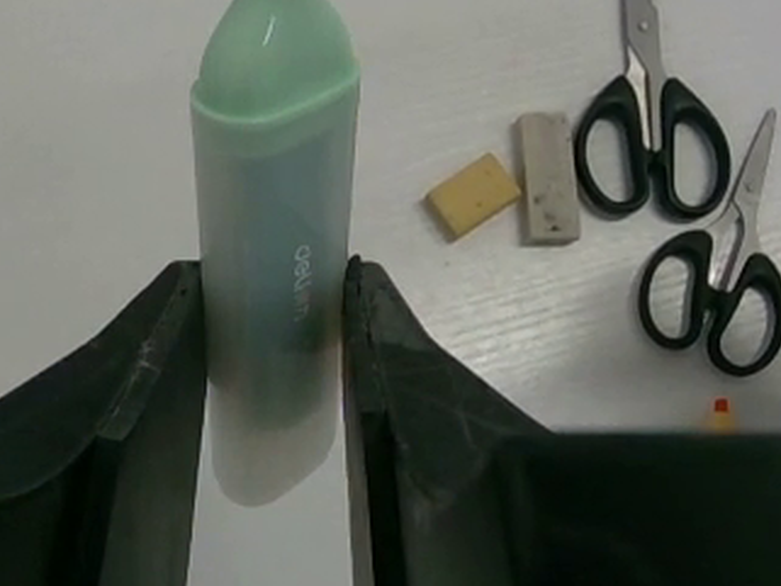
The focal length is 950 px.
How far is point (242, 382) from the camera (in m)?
0.143
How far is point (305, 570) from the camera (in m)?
0.347
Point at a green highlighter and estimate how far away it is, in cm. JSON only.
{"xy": [278, 88], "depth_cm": 11.3}
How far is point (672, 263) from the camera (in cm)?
38.1
